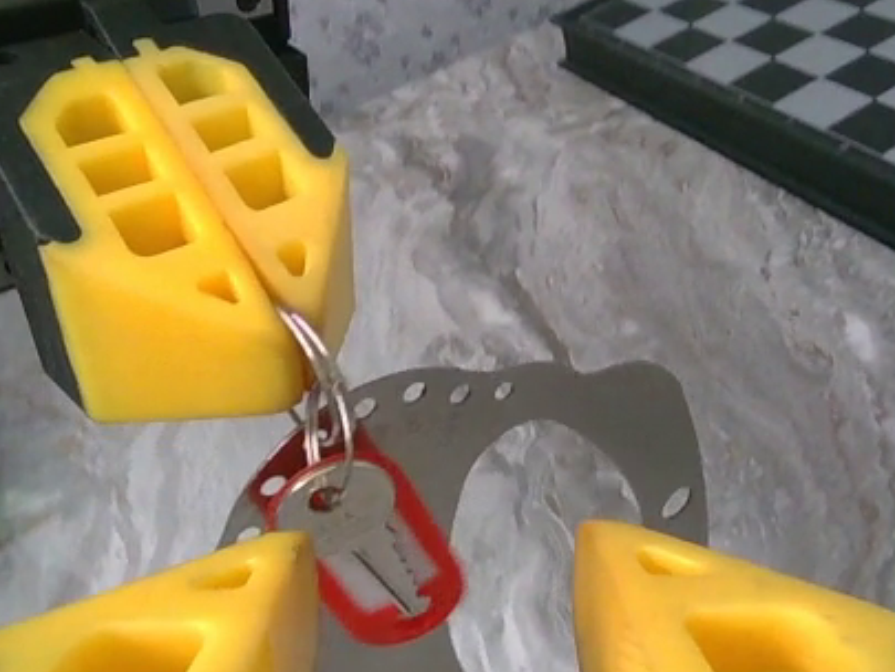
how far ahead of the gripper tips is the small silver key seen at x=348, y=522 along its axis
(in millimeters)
Approx. 29 mm

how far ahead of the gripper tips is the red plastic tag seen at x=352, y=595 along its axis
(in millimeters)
Approx. 27 mm

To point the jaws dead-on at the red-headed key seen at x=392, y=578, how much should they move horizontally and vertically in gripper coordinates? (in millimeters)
Left: 8 mm; down: 32 mm

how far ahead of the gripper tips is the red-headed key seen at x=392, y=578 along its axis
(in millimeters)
Approx. 29 mm

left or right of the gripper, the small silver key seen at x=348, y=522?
Left

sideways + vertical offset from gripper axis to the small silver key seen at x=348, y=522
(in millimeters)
Left: 14 mm; down: 20 mm

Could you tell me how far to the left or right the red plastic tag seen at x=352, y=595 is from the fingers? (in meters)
Left: 0.014 m

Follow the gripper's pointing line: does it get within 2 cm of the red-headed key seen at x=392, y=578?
No

